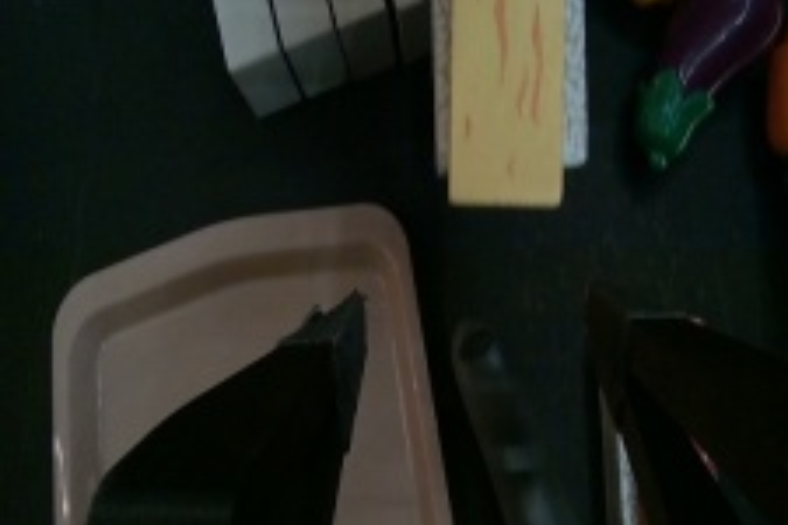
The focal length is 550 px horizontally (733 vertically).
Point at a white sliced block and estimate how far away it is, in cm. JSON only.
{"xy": [302, 15], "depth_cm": 22.0}
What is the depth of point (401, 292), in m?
0.230
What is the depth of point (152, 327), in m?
0.235
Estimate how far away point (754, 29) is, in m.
0.232
